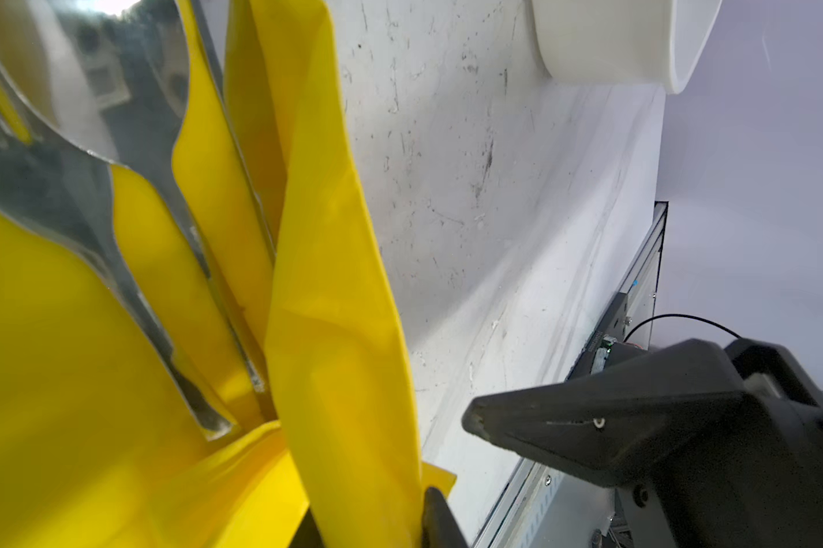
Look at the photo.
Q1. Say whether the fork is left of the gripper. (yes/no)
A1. Yes.

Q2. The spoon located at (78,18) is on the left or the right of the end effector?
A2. Left!

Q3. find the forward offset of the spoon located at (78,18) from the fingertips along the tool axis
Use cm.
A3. I'd say 3.0 cm.

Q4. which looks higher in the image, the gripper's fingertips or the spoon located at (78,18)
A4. The spoon located at (78,18) is higher in the image.

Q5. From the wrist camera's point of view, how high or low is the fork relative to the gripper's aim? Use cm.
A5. That's 7.1 cm up, gripper frame.

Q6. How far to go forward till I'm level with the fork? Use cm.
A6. About 1.8 cm.

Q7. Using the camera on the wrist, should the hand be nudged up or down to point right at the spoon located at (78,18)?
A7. Shift up.

